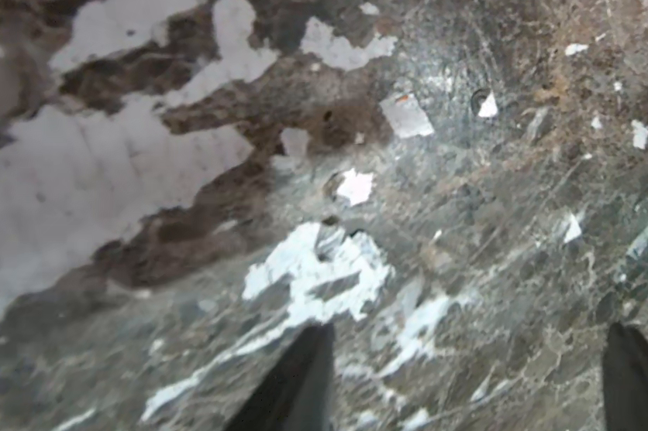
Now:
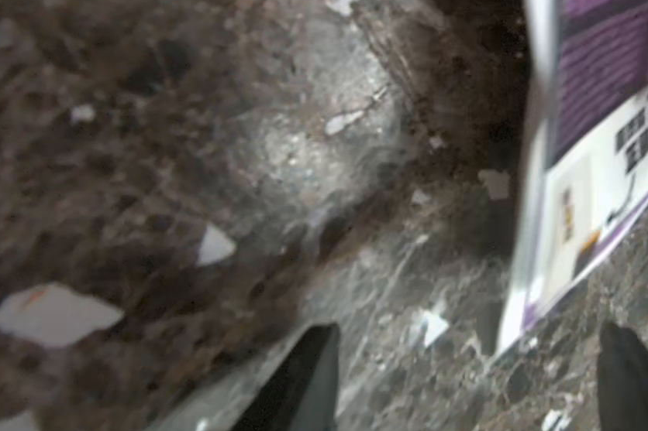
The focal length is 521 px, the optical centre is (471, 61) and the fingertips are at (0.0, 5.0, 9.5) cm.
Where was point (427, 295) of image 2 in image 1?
[576, 202]
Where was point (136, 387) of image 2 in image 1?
[421, 186]
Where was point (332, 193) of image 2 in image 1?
[553, 97]
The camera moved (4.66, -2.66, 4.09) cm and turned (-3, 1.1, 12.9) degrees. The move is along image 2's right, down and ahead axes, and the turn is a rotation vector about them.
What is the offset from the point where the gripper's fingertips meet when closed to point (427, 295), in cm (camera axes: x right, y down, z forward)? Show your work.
In image 1: (576, 202)
Lens distortion: small
Corrected for the turn = (576, 202) rotated by (3, -1.1, -12.9) degrees = (590, 147)
Shift in x = 590 - 427 = 163 px
Pixels from centre = 590 - 471 = 119 px
Depth = (focal length * move right - pixels from centre * move ahead) / shift = (521 * 4.66 - 119 * 4.09) / 163 = (2427.86 - 486.71) / 163 = 1941.15 / 163 = 11.9 cm
Right of the camera ≈ -1.0 cm
Down from the camera ≈ 5.0 cm
From the fingertips = (right, down, depth) - fingertips = (-1.0, 5.0, 11.9) - (0.0, 5.0, 9.5) = (-1.0, 0.0, 2.4) cm
Between the fingers? no
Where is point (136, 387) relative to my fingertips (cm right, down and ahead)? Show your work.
In image 1: (421, 186)
Lens distortion: small
Corrected for the turn = (421, 186) rotated by (3, -1.1, -12.9) degrees = (437, 167)
Shift in x = 437 - 136 = 301 px
Pixels from centre = 437 - 471 = -34 px
Depth = (focal length * move right - pixels from centre * move ahead) / shift = (521 * 4.66 - (-34) * 4.09) / 301 = (2427.86 - (-139.06)) / 301 = 2566.92 / 301 = 8.5 cm
Right of the camera ≈ -5.5 cm
Down from the camera ≈ 5.0 cm
From the fingertips = (right, down, depth) - fingertips = (-5.5, 5.0, 8.5) - (0.0, 5.0, 9.5) = (-5.5, 0.0, -1.0) cm
Between the fingers? no
